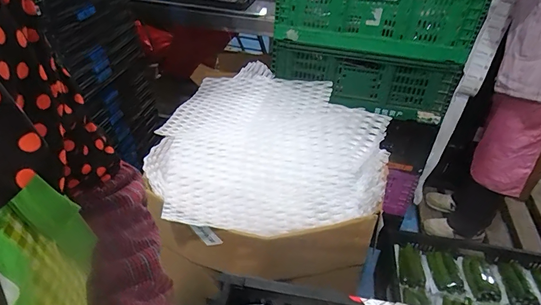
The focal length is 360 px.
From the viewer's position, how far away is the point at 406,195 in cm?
145.0

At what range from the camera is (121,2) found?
4.184 ft

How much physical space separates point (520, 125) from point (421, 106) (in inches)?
11.62

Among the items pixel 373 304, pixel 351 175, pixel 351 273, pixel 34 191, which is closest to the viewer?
pixel 34 191

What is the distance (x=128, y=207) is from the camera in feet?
1.168

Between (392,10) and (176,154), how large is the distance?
795 mm

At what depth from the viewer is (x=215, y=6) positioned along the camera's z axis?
1798 mm

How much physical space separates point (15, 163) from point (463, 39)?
1.209m

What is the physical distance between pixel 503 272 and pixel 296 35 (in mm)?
1042

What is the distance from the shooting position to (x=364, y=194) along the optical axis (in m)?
0.929

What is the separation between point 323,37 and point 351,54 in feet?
0.365

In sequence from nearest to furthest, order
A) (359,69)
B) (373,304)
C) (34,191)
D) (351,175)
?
(34,191) < (373,304) < (351,175) < (359,69)

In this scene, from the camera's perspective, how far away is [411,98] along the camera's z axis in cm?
124.3

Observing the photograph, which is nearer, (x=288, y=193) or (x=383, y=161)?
(x=288, y=193)

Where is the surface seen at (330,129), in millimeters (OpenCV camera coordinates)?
(168, -65, 1013)

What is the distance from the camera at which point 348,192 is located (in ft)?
3.002

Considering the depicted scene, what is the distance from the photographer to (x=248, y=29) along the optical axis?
188.8 cm

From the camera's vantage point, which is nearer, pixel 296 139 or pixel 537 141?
pixel 296 139

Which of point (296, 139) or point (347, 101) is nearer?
point (296, 139)

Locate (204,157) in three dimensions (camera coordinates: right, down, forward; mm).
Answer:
(-183, 14, 1005)

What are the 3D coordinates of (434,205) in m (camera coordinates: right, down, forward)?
(0.778, 0.250, 1.727)

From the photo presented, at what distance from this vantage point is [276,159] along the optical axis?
96.5 cm

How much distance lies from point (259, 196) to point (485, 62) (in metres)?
0.986
